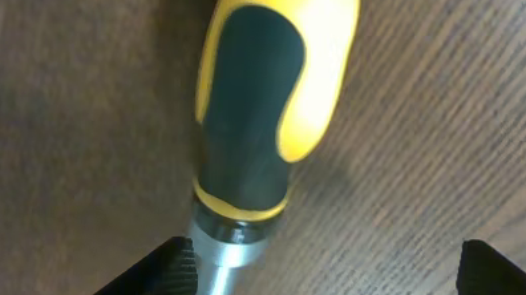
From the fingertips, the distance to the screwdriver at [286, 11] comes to 5cm.
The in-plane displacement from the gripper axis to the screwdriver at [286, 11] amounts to 1cm to the left and 5cm up.
